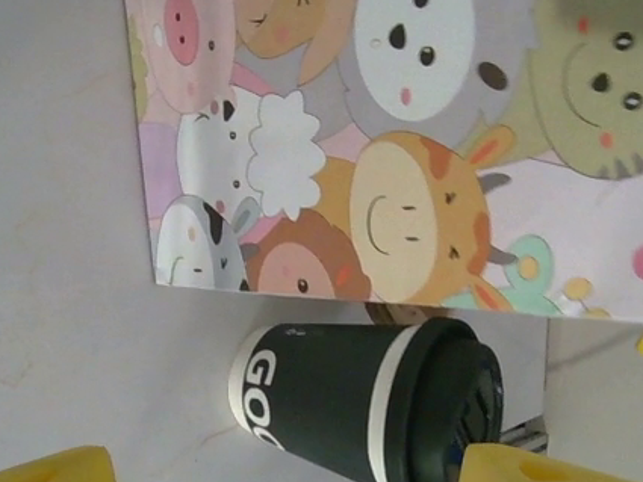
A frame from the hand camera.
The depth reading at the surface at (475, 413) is 25.8 cm.
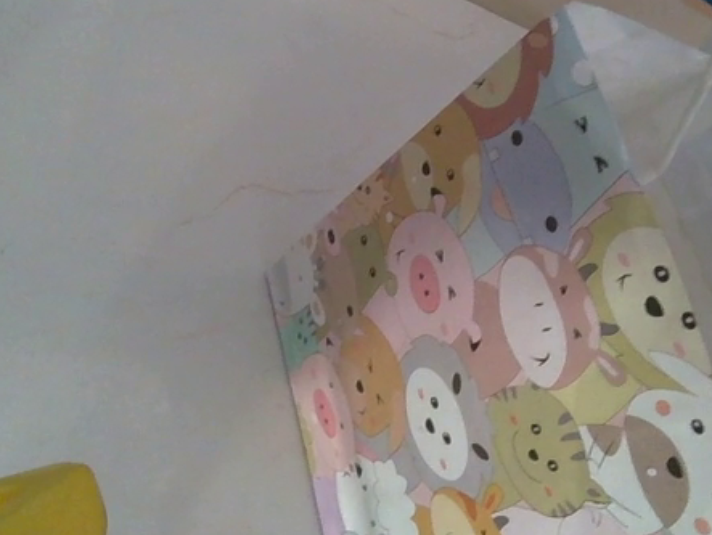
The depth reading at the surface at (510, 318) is 24.3 cm.
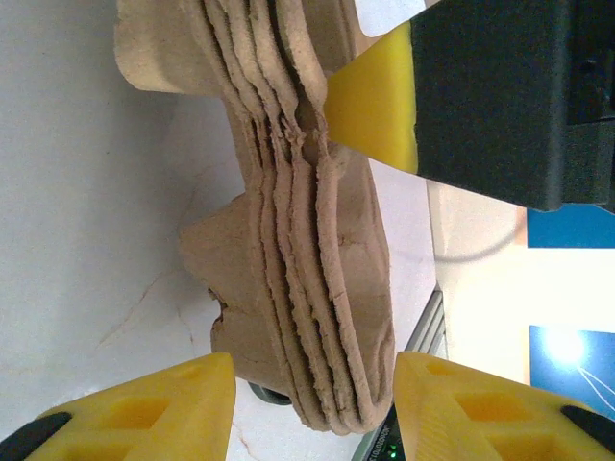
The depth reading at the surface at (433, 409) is 6.5 cm.
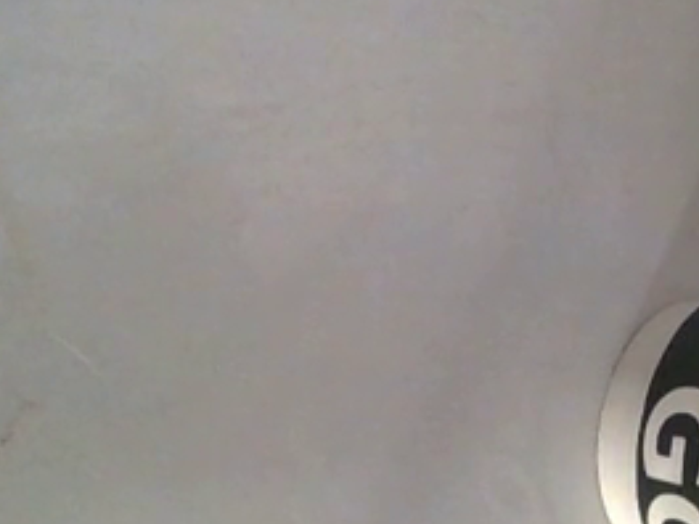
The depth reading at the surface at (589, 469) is 20.1 cm.
